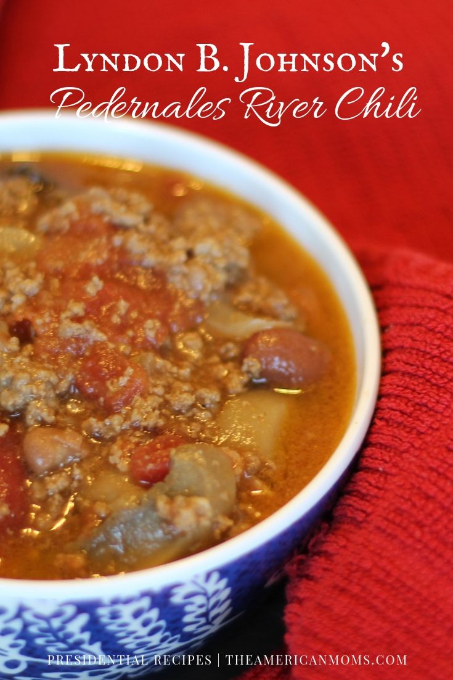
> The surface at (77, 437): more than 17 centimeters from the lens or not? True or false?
true
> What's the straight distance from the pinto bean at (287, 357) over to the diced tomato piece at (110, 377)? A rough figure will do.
3 centimeters
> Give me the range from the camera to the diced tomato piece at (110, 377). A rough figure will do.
22 centimeters
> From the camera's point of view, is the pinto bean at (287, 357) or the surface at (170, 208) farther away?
the surface at (170, 208)
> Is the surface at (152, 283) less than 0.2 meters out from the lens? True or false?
false
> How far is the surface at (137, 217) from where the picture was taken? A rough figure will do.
24 centimeters
